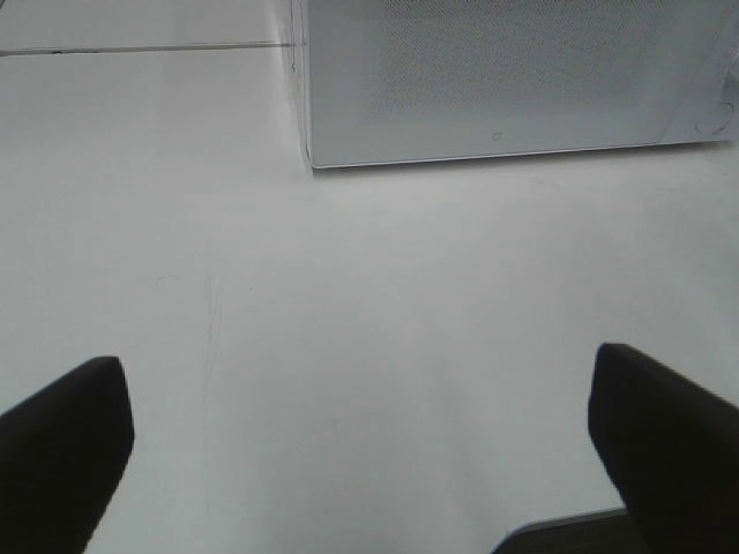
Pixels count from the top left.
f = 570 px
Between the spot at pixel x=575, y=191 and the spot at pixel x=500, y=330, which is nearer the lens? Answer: the spot at pixel x=500, y=330
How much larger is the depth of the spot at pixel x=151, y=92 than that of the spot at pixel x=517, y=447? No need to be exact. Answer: 24 cm
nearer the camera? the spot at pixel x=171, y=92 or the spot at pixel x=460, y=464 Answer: the spot at pixel x=460, y=464
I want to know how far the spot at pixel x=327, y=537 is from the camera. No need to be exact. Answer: 32 cm
